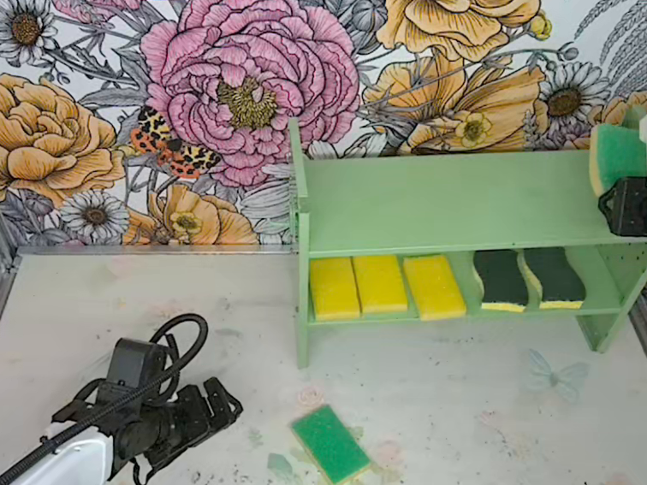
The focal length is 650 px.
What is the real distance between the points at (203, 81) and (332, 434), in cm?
58.4
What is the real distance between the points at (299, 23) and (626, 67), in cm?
51.7
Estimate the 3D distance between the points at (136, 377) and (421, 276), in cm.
49.8
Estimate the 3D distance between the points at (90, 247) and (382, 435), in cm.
69.6
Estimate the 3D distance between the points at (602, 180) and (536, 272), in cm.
22.2
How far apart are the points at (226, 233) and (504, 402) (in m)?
0.60
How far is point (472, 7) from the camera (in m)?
0.94
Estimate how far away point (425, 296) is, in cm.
97.7
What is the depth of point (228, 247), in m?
1.29
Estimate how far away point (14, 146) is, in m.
1.11
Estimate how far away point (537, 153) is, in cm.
112.3
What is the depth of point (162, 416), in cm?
76.4
